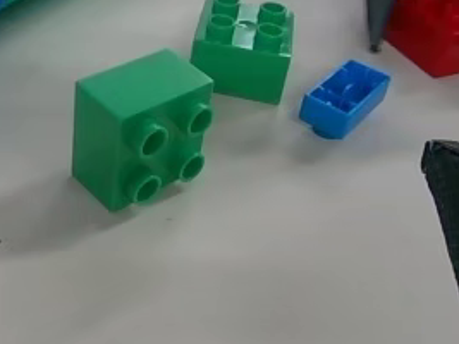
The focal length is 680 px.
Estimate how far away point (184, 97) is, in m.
0.168
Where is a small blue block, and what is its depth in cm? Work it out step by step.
Position in the image: (344, 95)
Edge pixels: (326, 79), (364, 118)
Span in pixels = √((364 - 326)² + (118 - 79)²) = 54 px
Physical span ≈ 1.8 cm
Depth = focal length · physical span / span in pixels = 680 · 1.8 / 54 = 22.7 cm
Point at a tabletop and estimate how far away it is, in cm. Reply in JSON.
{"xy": [287, 270], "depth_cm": 16.6}
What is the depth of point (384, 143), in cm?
21.2
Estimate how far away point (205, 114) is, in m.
0.175
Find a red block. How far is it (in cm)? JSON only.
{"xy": [447, 28], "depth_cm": 23.8}
